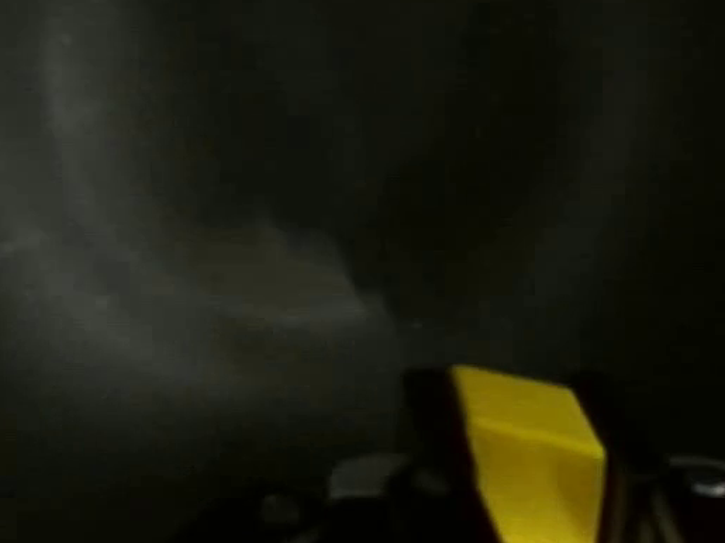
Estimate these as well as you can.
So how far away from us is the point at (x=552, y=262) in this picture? around 19.7 cm
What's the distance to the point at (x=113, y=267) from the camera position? around 19.0 cm
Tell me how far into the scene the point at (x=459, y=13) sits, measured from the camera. around 18.5 cm
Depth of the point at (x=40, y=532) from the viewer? around 16.5 cm
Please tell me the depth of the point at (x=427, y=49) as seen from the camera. around 18.7 cm
